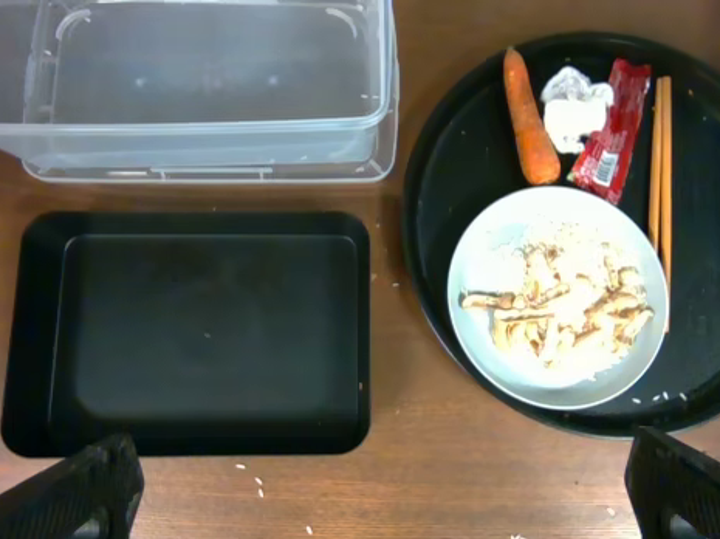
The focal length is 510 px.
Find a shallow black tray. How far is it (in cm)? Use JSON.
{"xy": [188, 335], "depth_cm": 41.5}
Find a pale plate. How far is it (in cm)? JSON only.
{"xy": [511, 225], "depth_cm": 43.5}
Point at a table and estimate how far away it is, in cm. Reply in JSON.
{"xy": [265, 488], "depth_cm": 39.5}
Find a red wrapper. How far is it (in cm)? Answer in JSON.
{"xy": [613, 132], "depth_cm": 45.2}
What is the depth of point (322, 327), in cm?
42.2
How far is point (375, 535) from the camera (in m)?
0.393
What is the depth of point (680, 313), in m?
0.442
